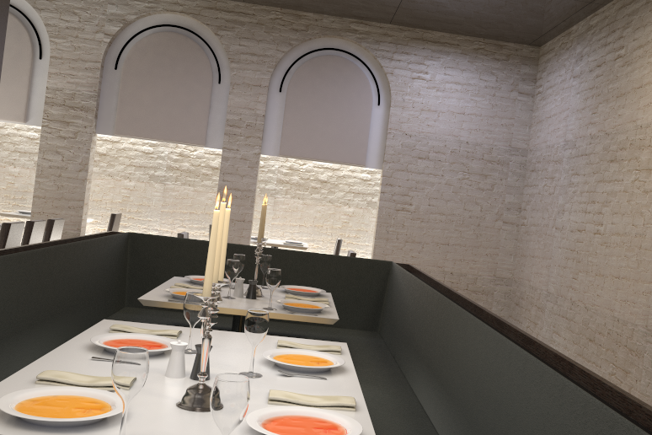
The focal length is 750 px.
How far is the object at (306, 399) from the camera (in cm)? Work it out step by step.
Opposite edges: (268, 396), (356, 404)
Real span ≈ 28.1 cm
Span in the image = √((356 − 268)² + (404 − 396)²) = 88 px
Distance = focal length × real span / span in the image = 750 × 28.1 / 88 = 239.5 cm
